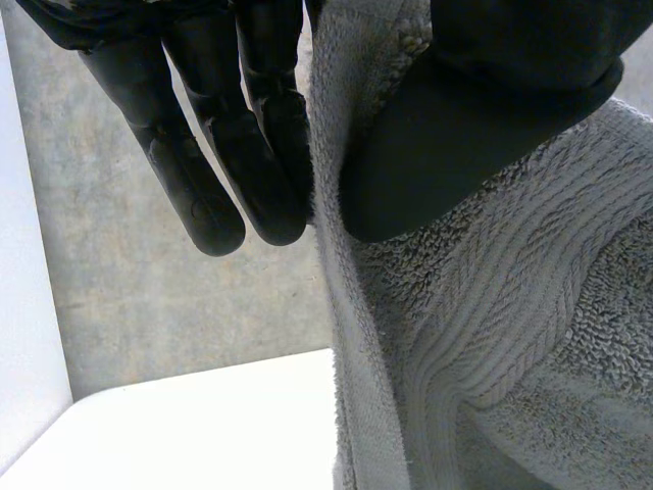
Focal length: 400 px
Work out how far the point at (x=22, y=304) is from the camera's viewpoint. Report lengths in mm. Maybe 511 millimetres.
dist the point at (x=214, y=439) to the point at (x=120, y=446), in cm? About 11 centimetres.
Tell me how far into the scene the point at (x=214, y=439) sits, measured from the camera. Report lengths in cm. Estimated at 44 centimetres.
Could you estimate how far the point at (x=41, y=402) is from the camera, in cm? 52 centimetres from the camera.
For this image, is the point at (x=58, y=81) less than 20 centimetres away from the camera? No.
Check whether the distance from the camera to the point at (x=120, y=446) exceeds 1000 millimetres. No.
